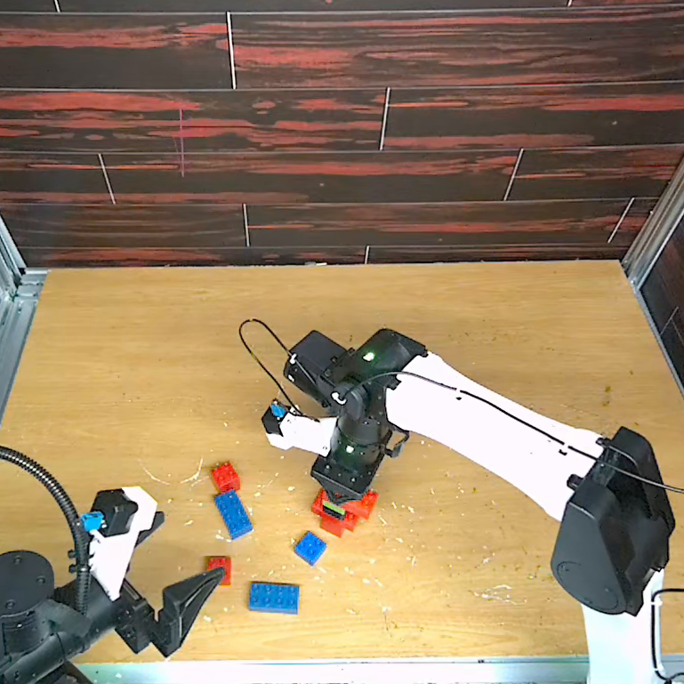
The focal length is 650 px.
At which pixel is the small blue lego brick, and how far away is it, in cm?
(310, 548), 88.4 cm
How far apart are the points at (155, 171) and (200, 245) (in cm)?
19.6
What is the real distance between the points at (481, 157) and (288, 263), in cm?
39.4
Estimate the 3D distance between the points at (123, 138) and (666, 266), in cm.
97.0
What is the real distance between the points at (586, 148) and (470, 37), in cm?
29.3
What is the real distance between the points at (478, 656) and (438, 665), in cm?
5.1
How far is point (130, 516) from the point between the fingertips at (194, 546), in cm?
12.4
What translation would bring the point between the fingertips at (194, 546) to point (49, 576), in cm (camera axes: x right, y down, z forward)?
-8.8, -2.8, -16.1
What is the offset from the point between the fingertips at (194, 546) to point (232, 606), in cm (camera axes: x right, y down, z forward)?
2.2, 13.7, 18.8
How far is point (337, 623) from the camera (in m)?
0.84
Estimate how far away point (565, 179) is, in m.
1.09
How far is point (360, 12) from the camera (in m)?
0.86
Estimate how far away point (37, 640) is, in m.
0.50
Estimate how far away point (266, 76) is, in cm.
93.6
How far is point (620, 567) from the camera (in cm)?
49.1
